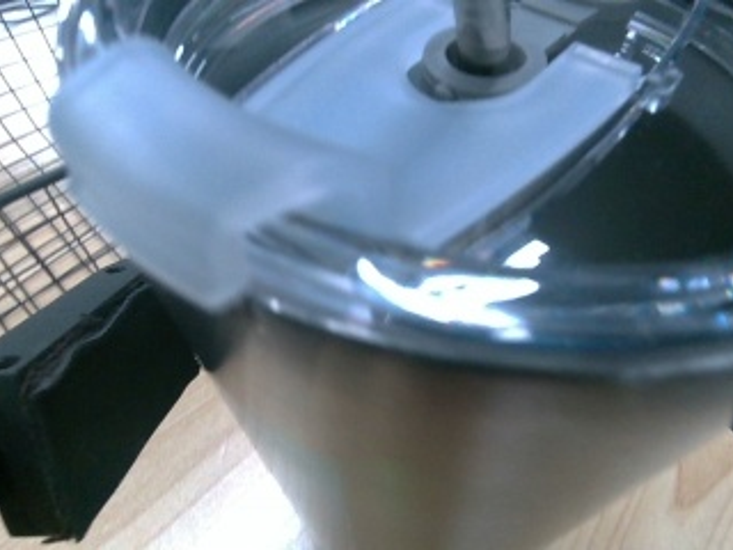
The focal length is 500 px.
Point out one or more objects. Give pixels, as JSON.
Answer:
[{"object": "tumbler", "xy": [468, 448]}]

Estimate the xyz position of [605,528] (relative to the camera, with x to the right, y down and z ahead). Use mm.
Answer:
(81, 86, 161)

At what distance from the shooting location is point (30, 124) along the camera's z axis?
0.306 meters

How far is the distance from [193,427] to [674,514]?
0.174 meters

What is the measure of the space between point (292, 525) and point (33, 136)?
26.8cm

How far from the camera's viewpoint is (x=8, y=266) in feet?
0.794

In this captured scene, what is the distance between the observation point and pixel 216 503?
17.4cm

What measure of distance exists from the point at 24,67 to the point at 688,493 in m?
0.438

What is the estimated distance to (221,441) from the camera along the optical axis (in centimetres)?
18.7

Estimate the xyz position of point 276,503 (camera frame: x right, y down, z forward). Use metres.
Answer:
(-0.031, 0.078, 0.173)

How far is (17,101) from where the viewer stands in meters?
0.319

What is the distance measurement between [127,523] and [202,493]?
0.025 meters

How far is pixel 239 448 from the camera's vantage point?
186mm

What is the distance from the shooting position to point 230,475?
180 millimetres

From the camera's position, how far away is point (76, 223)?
0.258 m
